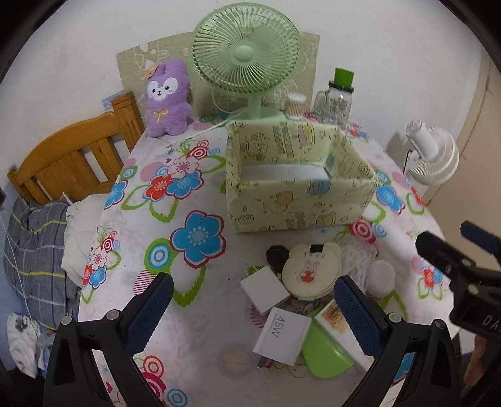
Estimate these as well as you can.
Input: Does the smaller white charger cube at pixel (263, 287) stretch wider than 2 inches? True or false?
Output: False
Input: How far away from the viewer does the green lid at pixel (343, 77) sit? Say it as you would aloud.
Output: Fourteen inches
